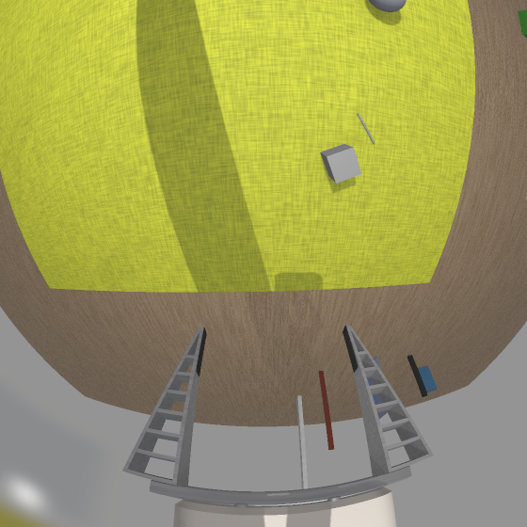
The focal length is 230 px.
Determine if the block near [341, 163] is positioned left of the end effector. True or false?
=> false
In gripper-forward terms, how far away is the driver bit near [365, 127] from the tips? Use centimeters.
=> about 19.1 centimeters
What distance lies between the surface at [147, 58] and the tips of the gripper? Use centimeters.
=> about 31.9 centimeters
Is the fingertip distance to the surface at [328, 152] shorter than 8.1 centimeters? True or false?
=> false
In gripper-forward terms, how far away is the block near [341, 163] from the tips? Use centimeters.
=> about 16.1 centimeters
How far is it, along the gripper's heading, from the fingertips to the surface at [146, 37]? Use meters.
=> about 0.203 meters
